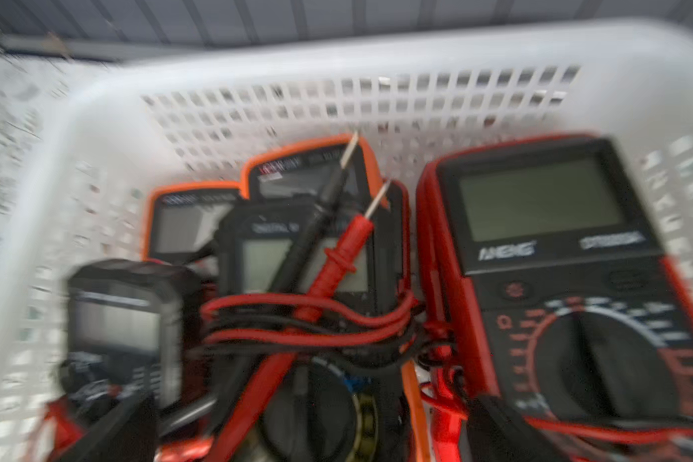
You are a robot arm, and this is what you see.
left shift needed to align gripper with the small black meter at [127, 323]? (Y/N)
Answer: Y
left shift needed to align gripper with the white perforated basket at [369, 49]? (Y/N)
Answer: N
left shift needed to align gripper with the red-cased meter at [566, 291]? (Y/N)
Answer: N
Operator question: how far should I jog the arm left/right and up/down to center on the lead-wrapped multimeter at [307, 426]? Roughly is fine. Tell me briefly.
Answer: The offset is 5 mm left and 46 mm down.
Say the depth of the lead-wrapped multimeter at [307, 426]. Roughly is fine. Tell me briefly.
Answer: Looks like 141 mm.
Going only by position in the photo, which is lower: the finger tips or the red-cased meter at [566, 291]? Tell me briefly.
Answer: The finger tips are lower in the photo.
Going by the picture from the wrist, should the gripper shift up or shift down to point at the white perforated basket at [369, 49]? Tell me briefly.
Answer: Shift up.
